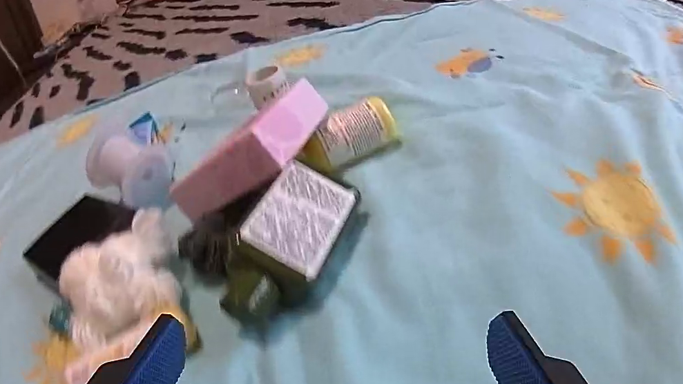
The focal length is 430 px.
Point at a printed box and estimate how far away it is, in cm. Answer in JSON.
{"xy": [299, 226], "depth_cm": 18.2}
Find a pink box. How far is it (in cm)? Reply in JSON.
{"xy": [250, 153], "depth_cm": 19.8}
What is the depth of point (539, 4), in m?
0.45
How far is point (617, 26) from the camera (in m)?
0.37
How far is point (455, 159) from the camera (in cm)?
22.8
